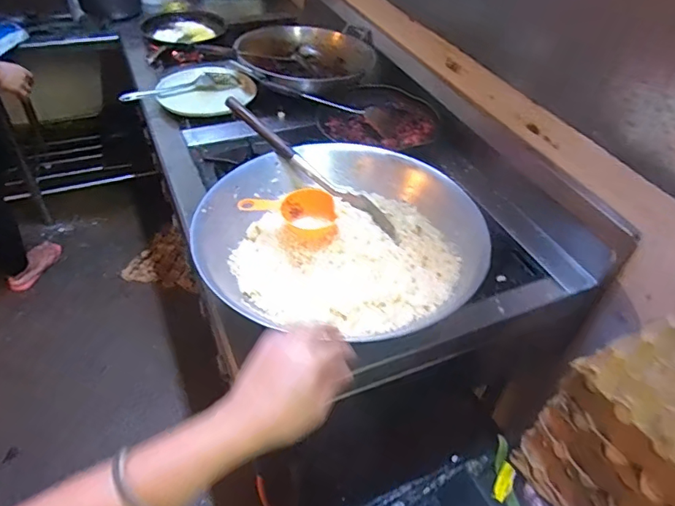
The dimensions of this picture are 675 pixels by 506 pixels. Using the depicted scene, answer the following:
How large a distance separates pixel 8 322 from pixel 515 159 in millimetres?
1725

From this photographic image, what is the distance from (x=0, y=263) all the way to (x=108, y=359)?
0.681 meters

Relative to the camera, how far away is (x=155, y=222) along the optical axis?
209.1 centimetres

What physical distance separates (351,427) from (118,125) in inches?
62.70

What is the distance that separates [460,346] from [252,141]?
706 millimetres

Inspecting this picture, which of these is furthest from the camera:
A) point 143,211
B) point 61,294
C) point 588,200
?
point 143,211

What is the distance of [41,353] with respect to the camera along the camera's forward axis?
63.53 inches

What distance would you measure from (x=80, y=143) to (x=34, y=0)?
2.034 feet

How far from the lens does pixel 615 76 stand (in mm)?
812

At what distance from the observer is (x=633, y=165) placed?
82.5cm

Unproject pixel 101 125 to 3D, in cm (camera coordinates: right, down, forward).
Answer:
(-100.8, -54.6, 208.3)

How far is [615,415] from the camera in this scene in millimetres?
585

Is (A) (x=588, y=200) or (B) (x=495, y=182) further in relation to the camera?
(B) (x=495, y=182)

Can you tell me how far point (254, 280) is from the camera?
2.634 ft

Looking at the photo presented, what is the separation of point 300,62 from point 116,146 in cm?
104.9

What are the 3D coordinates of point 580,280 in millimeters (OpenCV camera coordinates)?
(461, 52, 925)

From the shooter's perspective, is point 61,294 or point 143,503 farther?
point 61,294

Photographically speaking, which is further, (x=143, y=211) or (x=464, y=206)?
(x=143, y=211)

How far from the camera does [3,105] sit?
1754mm

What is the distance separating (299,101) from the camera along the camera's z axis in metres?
1.268

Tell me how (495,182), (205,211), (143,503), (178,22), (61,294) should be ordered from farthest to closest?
1. (61,294)
2. (178,22)
3. (495,182)
4. (205,211)
5. (143,503)

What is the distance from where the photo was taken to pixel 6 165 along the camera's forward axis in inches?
74.25

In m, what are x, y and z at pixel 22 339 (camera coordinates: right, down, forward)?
(-1.066, 0.291, 1.651)
